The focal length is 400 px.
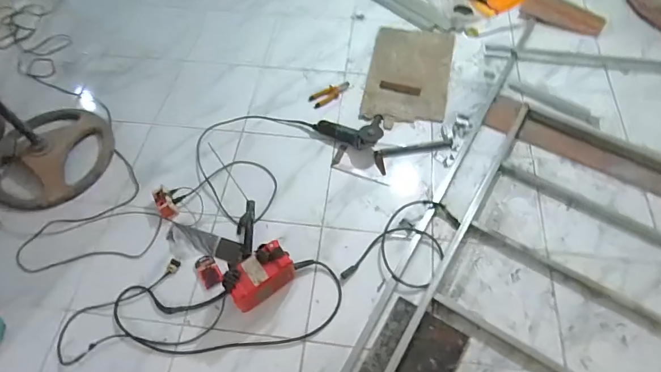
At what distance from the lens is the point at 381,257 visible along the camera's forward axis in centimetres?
144.6

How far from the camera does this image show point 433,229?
1.534m

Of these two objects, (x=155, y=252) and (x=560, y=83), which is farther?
(x=560, y=83)

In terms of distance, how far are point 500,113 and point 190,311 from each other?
1544 millimetres

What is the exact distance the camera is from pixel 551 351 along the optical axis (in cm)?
131.7

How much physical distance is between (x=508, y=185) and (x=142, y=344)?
1491mm

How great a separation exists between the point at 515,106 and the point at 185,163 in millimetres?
1515

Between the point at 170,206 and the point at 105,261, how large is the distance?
299 millimetres

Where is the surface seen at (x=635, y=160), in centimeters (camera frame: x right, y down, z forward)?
(129.5, -10.7, 169.3)

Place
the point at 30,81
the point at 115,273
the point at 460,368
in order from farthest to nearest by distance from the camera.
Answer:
1. the point at 30,81
2. the point at 115,273
3. the point at 460,368

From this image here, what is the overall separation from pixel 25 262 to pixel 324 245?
1.095 meters

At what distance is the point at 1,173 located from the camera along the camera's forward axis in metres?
1.663

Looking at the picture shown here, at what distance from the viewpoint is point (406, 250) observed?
1460 millimetres

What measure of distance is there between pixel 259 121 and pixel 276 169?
1.025 ft

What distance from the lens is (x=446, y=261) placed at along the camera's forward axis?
1.454 meters

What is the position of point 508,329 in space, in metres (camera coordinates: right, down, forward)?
(0.609, 0.489, 1.363)

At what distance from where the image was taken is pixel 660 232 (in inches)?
62.55

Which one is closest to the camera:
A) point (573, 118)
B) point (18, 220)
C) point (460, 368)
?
point (460, 368)

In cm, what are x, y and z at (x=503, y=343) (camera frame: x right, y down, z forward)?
(56.2, 51.3, 130.0)

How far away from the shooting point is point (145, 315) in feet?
4.528

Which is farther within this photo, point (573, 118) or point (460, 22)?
point (460, 22)

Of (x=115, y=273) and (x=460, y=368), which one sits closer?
(x=460, y=368)

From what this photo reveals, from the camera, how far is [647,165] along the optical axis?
66.10 inches
